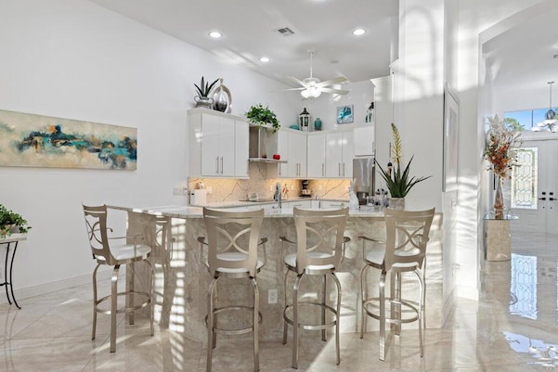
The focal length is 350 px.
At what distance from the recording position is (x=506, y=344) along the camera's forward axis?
290 cm

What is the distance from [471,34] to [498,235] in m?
3.43

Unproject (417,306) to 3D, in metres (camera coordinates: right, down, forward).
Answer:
(1.23, 1.07, 3.10)

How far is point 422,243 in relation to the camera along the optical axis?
271cm

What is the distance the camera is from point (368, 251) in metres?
3.17

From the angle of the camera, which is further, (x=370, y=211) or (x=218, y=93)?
(x=218, y=93)

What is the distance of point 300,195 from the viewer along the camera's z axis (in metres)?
8.12

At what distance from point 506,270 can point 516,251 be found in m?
1.90

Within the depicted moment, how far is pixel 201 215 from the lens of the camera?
2.81m

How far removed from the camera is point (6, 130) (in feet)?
12.1

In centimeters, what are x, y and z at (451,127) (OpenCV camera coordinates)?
(177, -60, 357)

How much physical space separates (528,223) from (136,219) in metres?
9.88

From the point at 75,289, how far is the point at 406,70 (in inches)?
177

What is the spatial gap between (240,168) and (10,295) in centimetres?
367

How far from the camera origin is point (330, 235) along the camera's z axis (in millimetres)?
3128

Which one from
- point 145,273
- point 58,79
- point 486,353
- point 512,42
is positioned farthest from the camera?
point 512,42

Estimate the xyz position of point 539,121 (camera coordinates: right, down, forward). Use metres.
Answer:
(6.54, -1.61, 8.74)

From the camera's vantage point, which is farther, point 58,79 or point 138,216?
point 58,79

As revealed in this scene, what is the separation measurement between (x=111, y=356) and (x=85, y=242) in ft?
7.21

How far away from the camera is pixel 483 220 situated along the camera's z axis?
6162 mm

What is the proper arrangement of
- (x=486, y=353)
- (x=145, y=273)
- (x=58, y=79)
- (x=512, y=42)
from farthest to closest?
(x=512, y=42), (x=58, y=79), (x=145, y=273), (x=486, y=353)

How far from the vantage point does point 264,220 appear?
118 inches

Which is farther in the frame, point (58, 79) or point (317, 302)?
point (58, 79)
